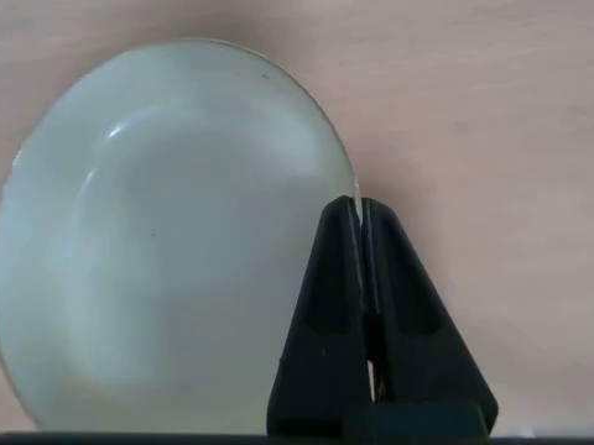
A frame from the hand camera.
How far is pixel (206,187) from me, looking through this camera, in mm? 163 mm
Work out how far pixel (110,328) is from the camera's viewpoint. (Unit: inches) 6.3 in
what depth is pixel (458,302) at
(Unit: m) 0.144 m
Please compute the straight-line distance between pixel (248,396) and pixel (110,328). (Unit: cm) 6.0 cm
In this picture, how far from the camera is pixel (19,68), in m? 0.216 m
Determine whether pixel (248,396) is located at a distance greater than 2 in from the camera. yes
